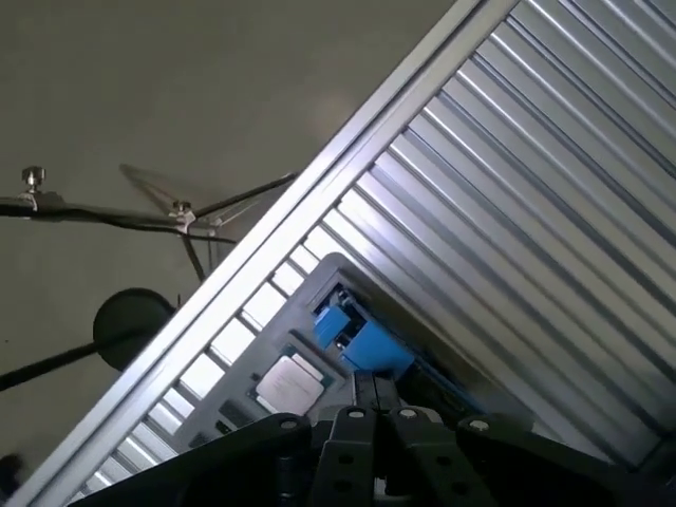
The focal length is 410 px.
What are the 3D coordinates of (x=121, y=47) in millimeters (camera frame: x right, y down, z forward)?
(-615, -590, 1155)

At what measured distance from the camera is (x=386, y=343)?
0.177 m

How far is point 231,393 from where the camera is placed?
1.086ft

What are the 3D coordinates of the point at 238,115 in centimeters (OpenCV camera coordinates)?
(-28.5, -39.3, 115.3)

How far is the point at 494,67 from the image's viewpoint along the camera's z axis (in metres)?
0.330

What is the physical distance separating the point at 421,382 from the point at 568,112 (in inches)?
10.72

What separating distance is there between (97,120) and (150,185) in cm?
23.6

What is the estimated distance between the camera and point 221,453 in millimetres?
89

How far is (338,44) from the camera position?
114.6 centimetres

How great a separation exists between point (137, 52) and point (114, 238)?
0.528 meters

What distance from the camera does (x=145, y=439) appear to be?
34.3 centimetres

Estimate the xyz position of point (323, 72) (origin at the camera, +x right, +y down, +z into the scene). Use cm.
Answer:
(-4.5, -51.2, 114.9)

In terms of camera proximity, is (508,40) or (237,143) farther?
(237,143)

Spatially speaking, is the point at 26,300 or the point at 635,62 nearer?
the point at 635,62

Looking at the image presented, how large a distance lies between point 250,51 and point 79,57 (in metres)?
0.486

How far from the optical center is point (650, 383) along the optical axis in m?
0.334

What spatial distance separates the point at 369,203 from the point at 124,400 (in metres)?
0.262

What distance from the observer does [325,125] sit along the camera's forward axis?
1152mm

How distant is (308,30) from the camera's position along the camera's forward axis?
114.7cm

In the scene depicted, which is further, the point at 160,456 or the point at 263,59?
the point at 263,59

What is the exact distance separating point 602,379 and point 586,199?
0.485ft
